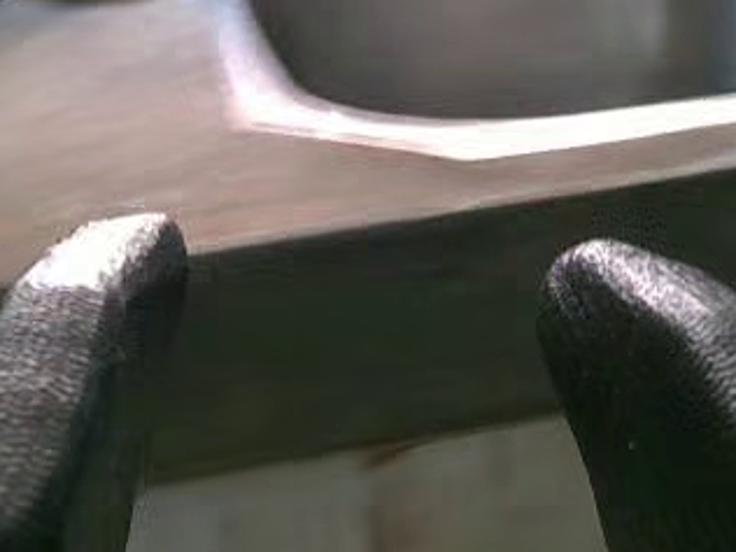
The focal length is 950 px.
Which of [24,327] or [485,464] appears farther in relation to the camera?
[485,464]

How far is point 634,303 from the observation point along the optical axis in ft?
0.28

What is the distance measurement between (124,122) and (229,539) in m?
0.17

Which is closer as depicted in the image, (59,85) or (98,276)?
(98,276)

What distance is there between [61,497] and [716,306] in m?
0.06

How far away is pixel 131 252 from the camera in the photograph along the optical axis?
89 mm

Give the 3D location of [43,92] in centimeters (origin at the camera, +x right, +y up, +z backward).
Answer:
(-15.7, 8.9, -44.1)

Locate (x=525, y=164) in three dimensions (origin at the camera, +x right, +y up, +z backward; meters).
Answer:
(0.051, 0.037, -0.312)

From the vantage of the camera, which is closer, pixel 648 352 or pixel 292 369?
pixel 648 352

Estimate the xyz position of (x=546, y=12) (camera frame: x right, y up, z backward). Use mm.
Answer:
(150, 222, -784)

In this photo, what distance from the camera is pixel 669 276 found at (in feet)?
0.29

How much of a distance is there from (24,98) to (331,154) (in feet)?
0.60

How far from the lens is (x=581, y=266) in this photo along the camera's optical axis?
0.322ft

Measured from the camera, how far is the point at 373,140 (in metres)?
0.34

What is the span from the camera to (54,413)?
6.4 centimetres

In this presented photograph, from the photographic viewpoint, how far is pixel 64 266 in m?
0.08

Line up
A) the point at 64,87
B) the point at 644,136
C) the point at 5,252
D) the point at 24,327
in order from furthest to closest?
the point at 64,87 > the point at 644,136 > the point at 5,252 > the point at 24,327

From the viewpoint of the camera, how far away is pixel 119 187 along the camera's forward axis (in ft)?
1.05

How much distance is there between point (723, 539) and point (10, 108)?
41.1 cm

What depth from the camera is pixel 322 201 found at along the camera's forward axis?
299mm

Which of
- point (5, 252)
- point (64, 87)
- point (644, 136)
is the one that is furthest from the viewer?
point (64, 87)

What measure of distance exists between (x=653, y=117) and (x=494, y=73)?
18.46 inches
